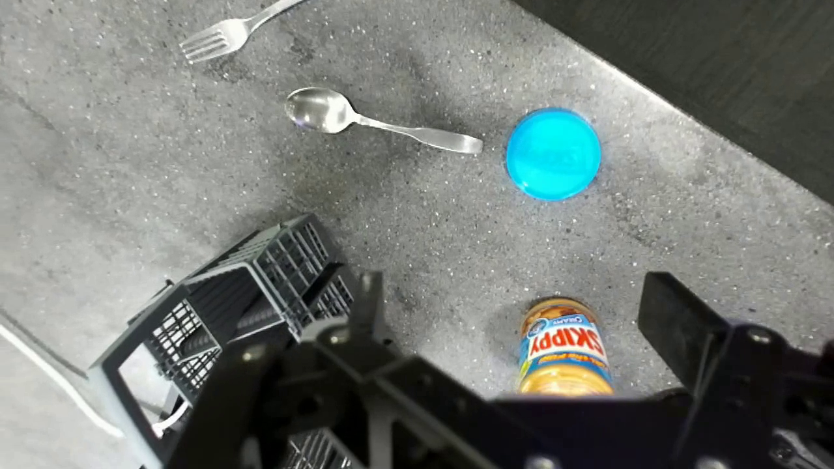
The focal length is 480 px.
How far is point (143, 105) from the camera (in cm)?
45.0
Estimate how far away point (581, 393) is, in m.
0.337
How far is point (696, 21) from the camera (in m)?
1.197
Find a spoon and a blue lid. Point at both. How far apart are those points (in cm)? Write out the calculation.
Spoon: at (320, 111), depth ≈ 40.2 cm
Blue lid: at (554, 142), depth ≈ 37.4 cm
Difference in the image plane ≈ 19.2 cm
Depth difference = 40.2 - 37.4 = 2.8 cm
Straight-line distance = √(difference in the image plane² + depth difference²) = √(19.2² + 2.8²) = 19.4 cm
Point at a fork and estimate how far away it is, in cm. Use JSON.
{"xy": [224, 36], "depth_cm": 40.4}
